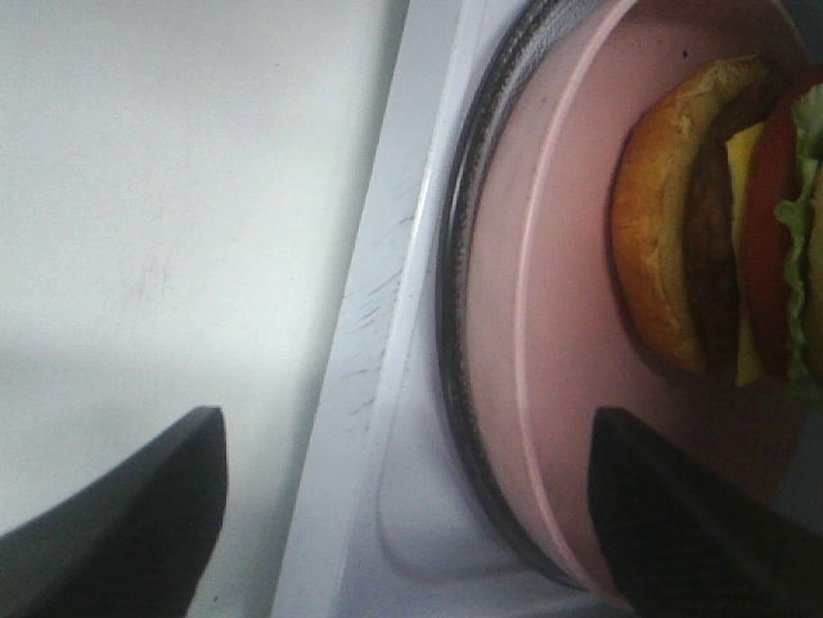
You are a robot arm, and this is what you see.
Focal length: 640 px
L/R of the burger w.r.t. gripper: right
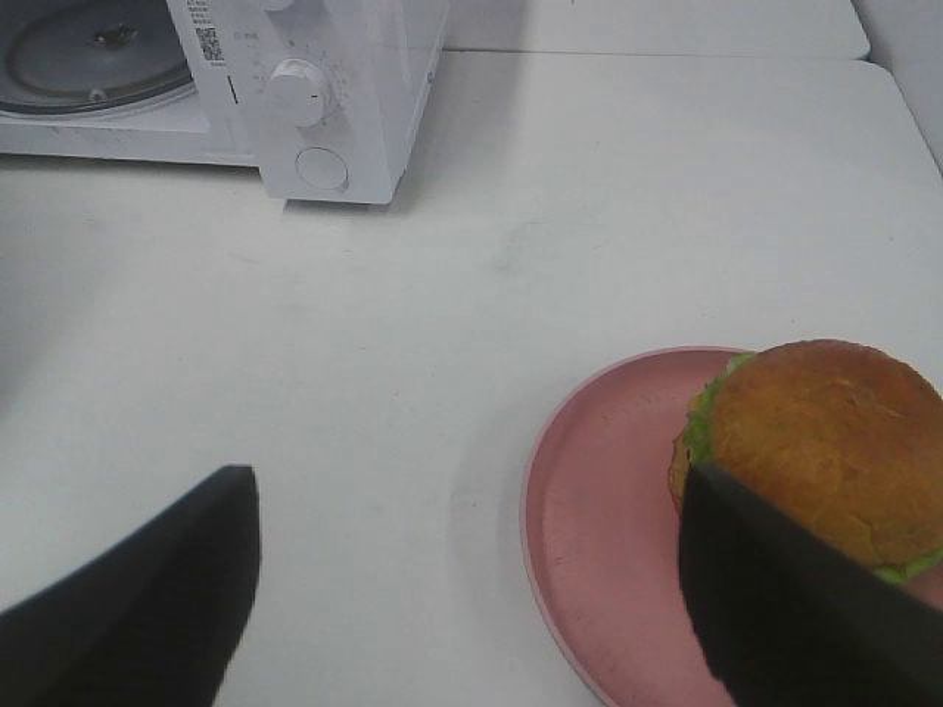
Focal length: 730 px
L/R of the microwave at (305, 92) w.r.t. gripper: left
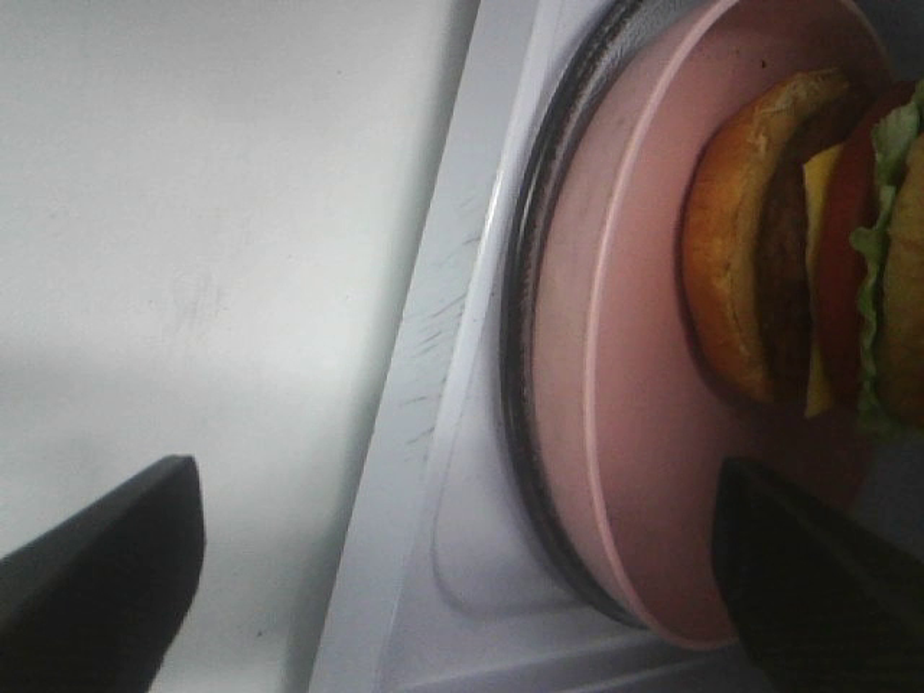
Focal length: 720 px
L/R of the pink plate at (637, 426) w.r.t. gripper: right
